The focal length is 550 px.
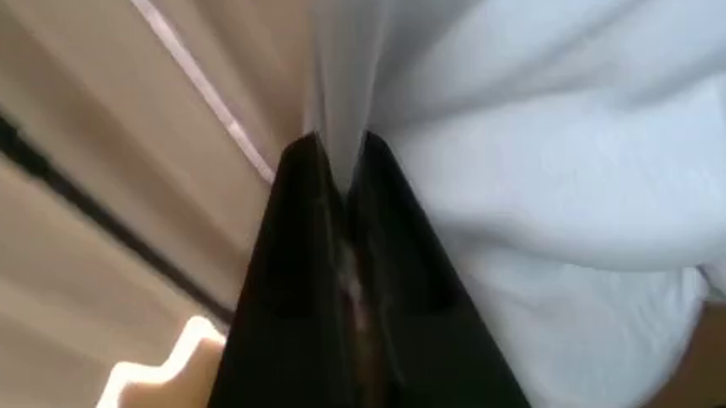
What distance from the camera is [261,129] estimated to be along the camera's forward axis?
0.77 m

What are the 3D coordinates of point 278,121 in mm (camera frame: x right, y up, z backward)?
(-127, 123, -787)

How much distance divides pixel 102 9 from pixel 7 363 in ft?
2.21

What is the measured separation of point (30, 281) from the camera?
2.417ft

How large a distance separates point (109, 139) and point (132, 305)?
36.6 centimetres

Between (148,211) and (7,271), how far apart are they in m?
0.21

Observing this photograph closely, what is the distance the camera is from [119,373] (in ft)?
3.57

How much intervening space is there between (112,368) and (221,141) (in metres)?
0.61

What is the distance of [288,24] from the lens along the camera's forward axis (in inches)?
27.31

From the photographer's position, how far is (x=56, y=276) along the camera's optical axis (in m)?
0.77

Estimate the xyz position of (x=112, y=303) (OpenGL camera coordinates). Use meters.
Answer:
(-0.431, -0.172, -0.892)

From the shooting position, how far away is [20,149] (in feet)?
1.35

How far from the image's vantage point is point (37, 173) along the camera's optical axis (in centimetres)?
43.5

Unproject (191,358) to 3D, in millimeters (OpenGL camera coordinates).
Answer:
(-373, -334, -1148)

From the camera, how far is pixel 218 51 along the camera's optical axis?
628 mm

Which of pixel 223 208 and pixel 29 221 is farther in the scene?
pixel 223 208

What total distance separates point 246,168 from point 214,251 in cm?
23.6

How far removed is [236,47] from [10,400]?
0.77 meters

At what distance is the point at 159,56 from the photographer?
1.984ft
